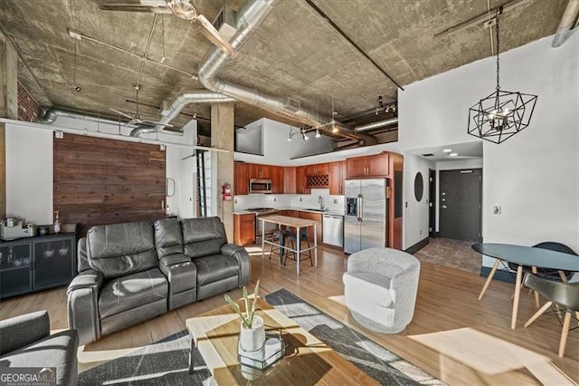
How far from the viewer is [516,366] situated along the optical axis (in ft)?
6.24

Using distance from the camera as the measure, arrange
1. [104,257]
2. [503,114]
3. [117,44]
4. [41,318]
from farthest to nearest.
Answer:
[117,44], [104,257], [503,114], [41,318]

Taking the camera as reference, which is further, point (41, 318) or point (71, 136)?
point (71, 136)

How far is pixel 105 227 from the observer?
284 cm

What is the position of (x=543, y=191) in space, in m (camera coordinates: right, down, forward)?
(3.87, -0.02, 3.25)

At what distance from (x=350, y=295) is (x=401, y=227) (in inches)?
117

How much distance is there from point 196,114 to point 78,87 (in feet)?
8.19

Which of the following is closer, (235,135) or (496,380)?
(496,380)

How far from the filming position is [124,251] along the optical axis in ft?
9.23

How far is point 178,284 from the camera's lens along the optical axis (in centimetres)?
269

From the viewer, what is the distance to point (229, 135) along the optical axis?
5.15 metres

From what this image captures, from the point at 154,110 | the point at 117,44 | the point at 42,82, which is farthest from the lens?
the point at 154,110

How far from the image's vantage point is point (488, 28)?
3082 millimetres

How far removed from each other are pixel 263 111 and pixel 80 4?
404cm

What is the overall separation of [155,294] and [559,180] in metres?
5.74

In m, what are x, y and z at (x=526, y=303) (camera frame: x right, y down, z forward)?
(3.25, 1.51, 2.94)

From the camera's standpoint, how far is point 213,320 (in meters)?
1.86

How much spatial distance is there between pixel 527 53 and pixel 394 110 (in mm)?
2399

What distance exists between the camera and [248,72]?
163 inches

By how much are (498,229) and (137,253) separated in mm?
5712

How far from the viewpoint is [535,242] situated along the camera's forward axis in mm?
3328

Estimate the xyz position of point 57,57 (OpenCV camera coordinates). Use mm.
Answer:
(-3931, -2291, 3615)

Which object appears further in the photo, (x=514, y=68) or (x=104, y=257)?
(x=514, y=68)
